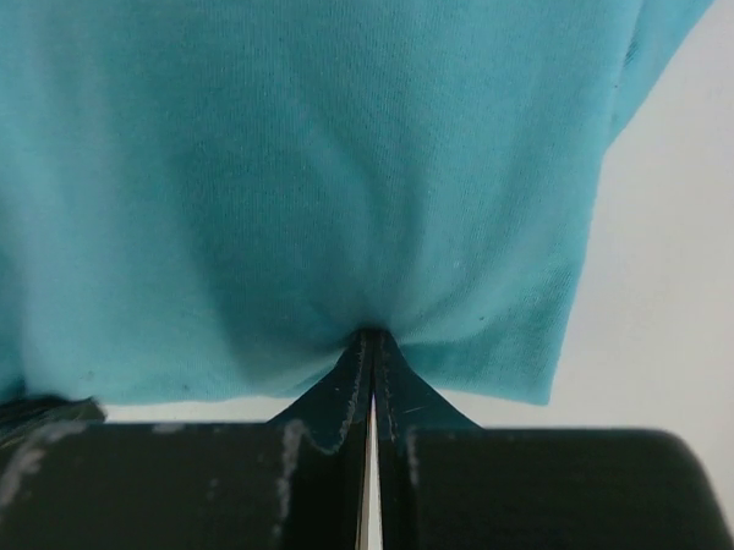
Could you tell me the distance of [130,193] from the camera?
0.121 metres

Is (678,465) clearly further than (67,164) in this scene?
No

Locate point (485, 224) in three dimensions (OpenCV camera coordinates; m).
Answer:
(0.031, -0.013, 0.126)

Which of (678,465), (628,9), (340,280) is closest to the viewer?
(678,465)

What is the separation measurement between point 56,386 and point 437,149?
13.1cm

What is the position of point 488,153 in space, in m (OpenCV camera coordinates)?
(0.030, -0.030, 0.120)

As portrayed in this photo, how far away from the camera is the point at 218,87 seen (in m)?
0.111

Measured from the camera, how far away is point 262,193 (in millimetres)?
123

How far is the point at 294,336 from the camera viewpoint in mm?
142

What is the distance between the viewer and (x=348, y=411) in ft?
0.278

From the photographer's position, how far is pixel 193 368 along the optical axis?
14.7 cm

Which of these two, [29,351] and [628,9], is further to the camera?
[29,351]

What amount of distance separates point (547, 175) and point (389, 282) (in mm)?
50

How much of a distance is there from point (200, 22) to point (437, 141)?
59mm

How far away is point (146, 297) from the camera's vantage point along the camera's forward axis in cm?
13.4

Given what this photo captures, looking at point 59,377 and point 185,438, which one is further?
point 59,377

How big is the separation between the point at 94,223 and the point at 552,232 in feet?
0.394

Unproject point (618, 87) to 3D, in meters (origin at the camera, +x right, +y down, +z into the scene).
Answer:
(0.062, -0.046, 0.117)

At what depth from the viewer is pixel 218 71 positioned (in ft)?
0.359

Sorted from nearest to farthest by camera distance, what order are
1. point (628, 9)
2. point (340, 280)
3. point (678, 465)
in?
point (678, 465)
point (628, 9)
point (340, 280)

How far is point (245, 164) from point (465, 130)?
0.055 metres

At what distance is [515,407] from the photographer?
17.4 centimetres
